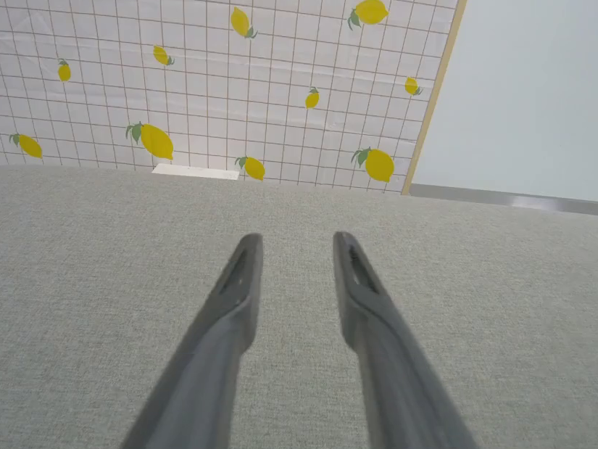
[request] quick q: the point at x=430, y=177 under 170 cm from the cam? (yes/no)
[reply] yes
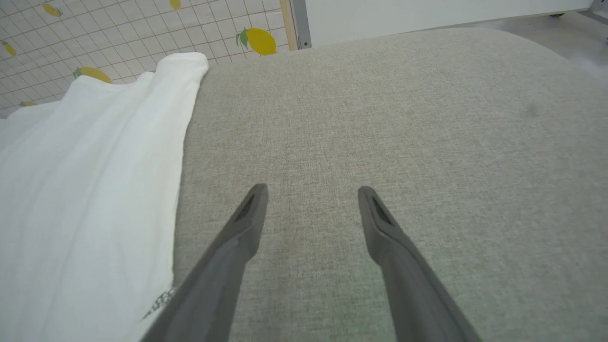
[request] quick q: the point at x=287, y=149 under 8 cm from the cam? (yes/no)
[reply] no
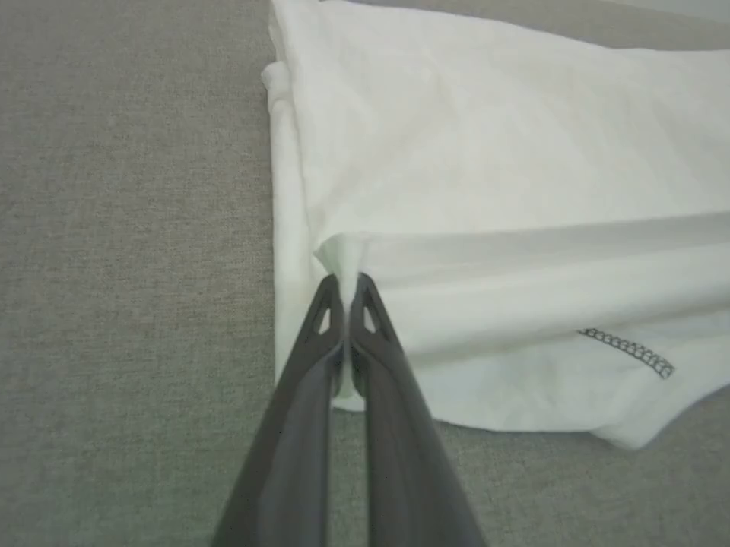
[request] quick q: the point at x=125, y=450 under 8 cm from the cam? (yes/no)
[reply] no
